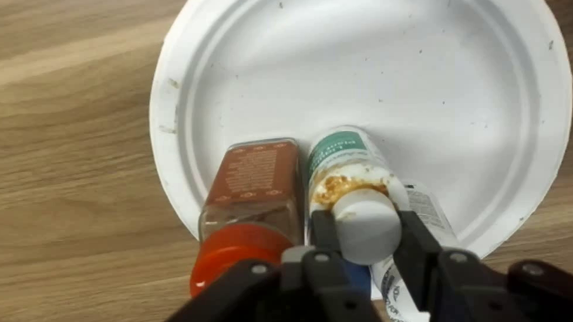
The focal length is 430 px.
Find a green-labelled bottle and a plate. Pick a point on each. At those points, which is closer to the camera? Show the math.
Green-labelled bottle: at (354, 182), depth ≈ 17.2 cm
Plate: at (368, 72), depth ≈ 23.0 cm
Comparison: 17.2 < 23.0
Closer to the camera: green-labelled bottle
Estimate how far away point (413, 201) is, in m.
0.231
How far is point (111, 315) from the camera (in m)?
0.322
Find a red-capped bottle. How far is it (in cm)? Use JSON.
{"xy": [251, 211], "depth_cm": 17.9}
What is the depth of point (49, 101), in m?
0.246
